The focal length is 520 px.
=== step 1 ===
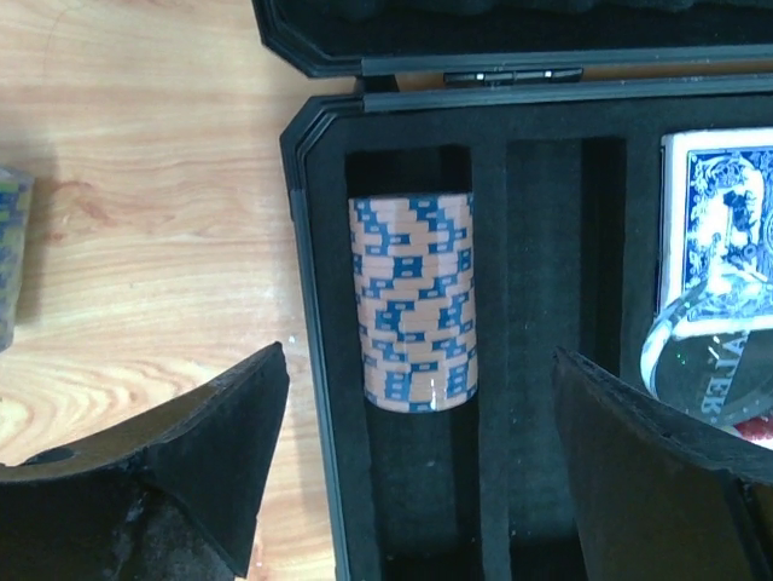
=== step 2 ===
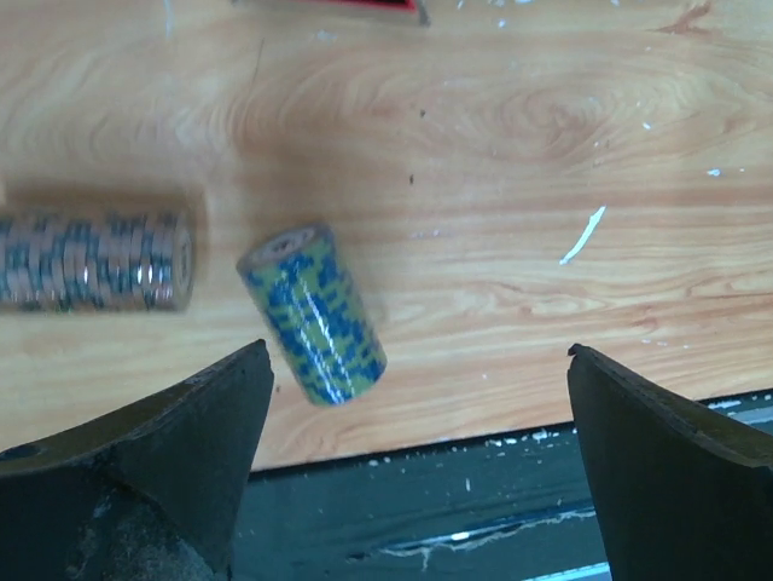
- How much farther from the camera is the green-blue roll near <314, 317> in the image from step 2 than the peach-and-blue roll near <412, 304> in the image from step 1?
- 0.038 meters.
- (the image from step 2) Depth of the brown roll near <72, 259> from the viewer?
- 0.171 meters.
